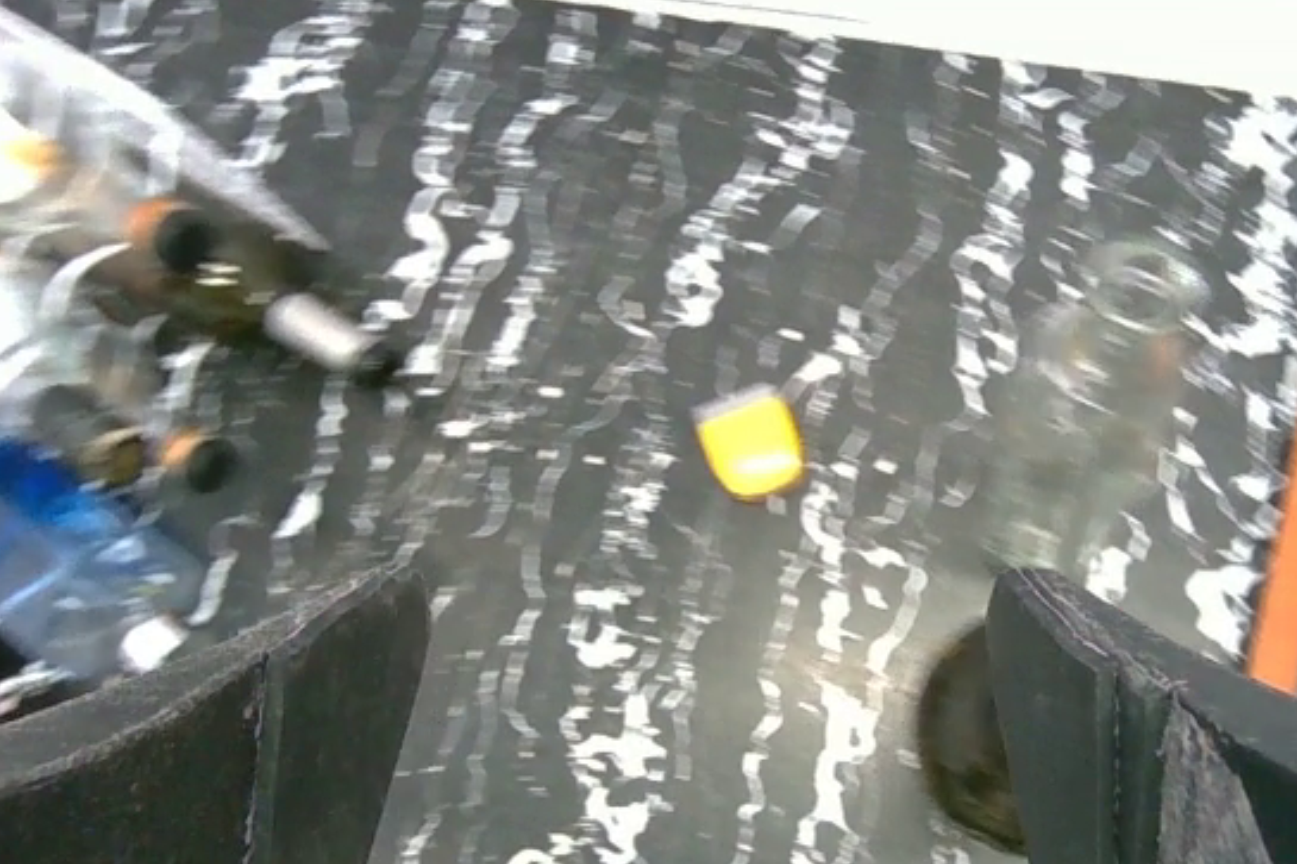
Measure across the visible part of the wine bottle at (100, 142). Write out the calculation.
Physical size ≈ 8.8 cm
Endpoints: (44, 238), (134, 87)
Size in the image = √((134 − 44)² + (238 − 87)²) = 176 px
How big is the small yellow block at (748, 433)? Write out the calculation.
Physical size ≈ 5.6 cm
Endpoints: (733, 393), (771, 494)
Size in the image = √((771 − 733)² + (494 − 393)²) = 108 px
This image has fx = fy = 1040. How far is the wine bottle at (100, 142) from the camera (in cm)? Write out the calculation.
Distance from the camera = focal length × physical size / size in the image = 1040 × 8.8 / 176 = 52.0 cm
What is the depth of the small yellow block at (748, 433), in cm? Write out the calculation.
Distance from the camera = focal length × physical size / size in the image = 1040 × 5.6 / 108 = 53.9 cm
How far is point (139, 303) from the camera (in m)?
0.54
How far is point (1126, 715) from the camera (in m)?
0.10
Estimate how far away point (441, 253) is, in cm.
61.2
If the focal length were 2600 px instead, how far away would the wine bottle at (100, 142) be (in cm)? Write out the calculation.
Distance from the camera = focal length × physical size / size in the image = 2600 × 8.8 / 176 = 130.0 cm
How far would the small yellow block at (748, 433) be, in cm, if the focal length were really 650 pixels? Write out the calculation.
Distance from the camera = focal length × physical size / size in the image = 650 × 5.6 / 108 = 33.7 cm
